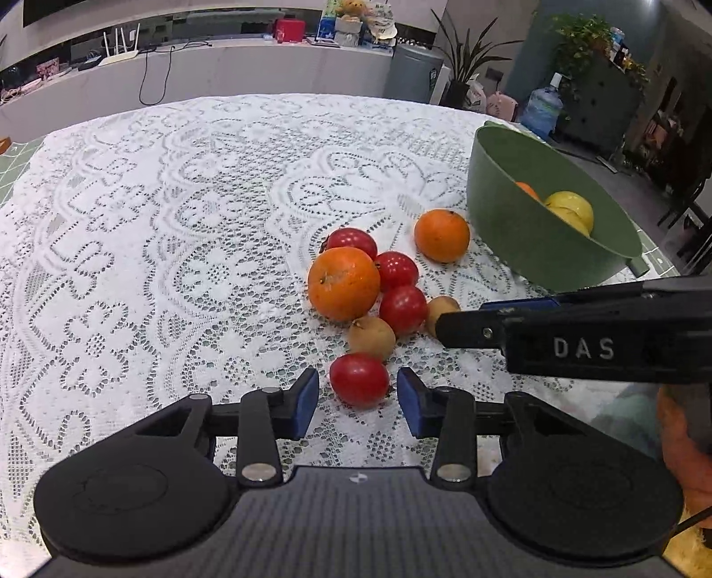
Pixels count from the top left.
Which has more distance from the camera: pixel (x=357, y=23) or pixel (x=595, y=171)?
pixel (x=595, y=171)
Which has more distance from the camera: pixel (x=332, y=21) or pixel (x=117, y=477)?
pixel (x=332, y=21)
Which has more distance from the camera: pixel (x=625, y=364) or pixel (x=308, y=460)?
pixel (x=308, y=460)
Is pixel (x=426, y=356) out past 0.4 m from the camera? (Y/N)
N
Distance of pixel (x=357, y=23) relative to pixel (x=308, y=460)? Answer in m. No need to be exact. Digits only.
1.93
